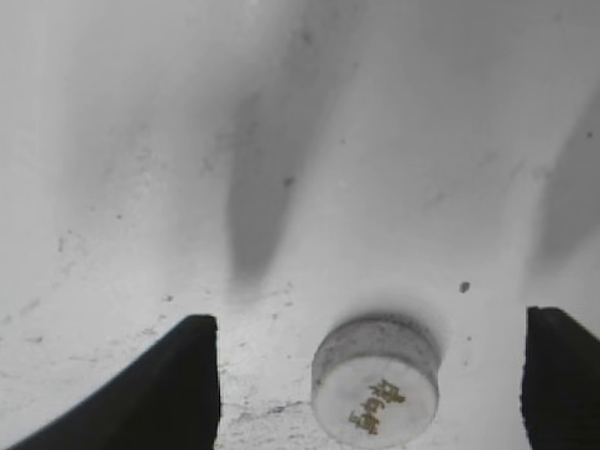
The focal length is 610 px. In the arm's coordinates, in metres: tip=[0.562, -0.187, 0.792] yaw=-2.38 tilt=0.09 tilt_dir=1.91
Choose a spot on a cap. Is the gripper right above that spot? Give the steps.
Cap: pixel (376, 382)
Where the gripper would land: (377, 316)
Gap right in the image ~ 0.000 m
Gap up in the image ~ -0.011 m
Image right, in the arm's axes = (cos(yaw), sin(yaw)) = (cos(-2.38), sin(-2.38)) = (-0.724, -0.690)
Image up, in the arm's axes = (-sin(yaw), cos(yaw)) = (0.690, -0.724)
Move = gap right * image right + gap up * image up = 0.000 * (-0.724, -0.690) + (-0.011) * (0.690, -0.724) = (-0.008, 0.008) m
New position = tip + move = (0.562, -0.187) + (-0.008, 0.008) = (0.554, -0.179) m
Distance to move = sqrt((-0.008)**2 + 0.008**2) = 0.011 m
Lined up (within 0.02 m)? 0.011 < 0.02, so yes
